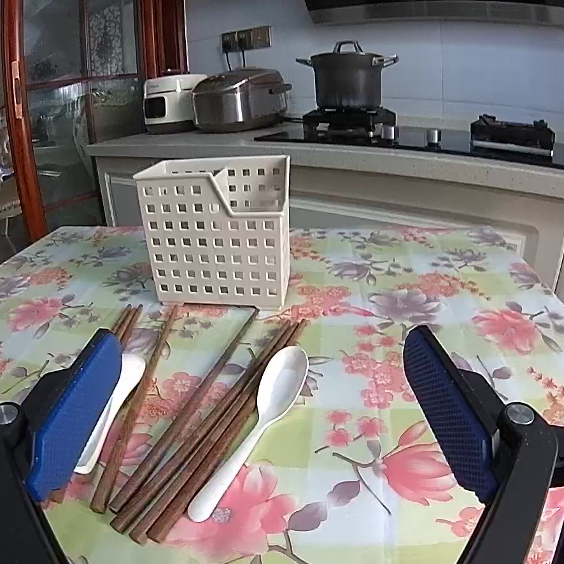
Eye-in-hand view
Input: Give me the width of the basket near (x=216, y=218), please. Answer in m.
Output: 0.147m
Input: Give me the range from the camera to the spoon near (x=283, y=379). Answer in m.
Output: 0.289m
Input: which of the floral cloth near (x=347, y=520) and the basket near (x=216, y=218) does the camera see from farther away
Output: The basket
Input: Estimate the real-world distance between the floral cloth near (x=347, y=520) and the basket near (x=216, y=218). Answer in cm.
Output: 28.4cm
